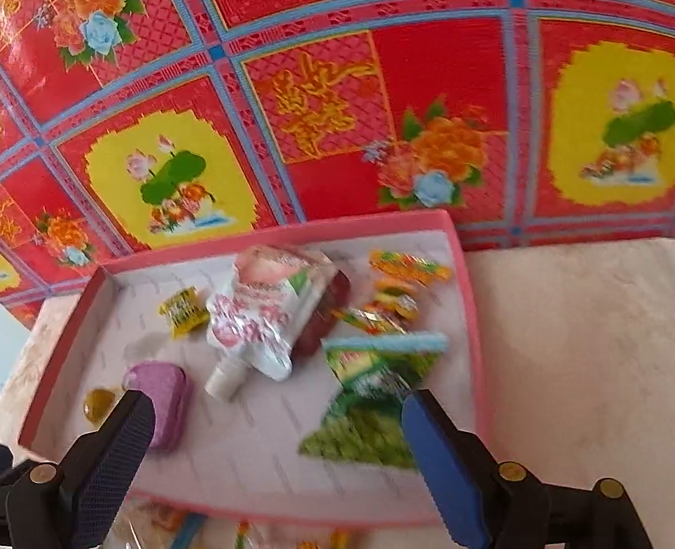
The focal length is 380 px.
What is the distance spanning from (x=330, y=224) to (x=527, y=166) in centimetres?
12.8

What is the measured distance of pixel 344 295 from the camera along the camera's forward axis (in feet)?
0.712

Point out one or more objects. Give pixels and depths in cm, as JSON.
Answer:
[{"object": "tray", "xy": [473, 341], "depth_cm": 16.8}, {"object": "green pea packet", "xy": [367, 404], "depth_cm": 15.6}]

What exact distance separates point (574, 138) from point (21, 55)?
32.7cm

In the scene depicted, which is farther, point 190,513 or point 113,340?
point 113,340

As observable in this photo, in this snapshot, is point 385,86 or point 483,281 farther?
point 483,281

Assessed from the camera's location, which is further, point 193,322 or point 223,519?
point 193,322

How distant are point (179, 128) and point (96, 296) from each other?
171mm

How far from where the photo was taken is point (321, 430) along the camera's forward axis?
0.522 feet

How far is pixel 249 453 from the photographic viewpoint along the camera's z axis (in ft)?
0.598

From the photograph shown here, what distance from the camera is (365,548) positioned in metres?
0.141

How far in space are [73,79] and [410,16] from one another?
18.7cm

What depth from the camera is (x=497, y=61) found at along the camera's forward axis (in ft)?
0.510

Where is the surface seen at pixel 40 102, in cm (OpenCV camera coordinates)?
(-18.2, -11.5, 17.1)

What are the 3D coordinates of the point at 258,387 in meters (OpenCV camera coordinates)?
(-0.044, 0.064, 0.207)

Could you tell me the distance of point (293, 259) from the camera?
0.730 feet

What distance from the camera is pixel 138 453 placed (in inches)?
3.34

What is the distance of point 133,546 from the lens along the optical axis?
0.471 feet
